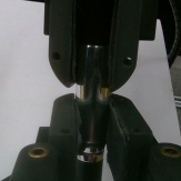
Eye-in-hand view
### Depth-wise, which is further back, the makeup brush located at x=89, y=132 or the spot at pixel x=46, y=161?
the makeup brush located at x=89, y=132

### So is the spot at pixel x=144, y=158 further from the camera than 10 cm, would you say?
nope

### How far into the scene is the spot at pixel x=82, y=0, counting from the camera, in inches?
3.3 in

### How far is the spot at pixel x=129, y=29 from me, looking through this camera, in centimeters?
7.9 cm

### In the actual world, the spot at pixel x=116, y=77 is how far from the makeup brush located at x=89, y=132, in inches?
0.9 in

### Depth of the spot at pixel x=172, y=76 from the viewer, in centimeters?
151.2 cm

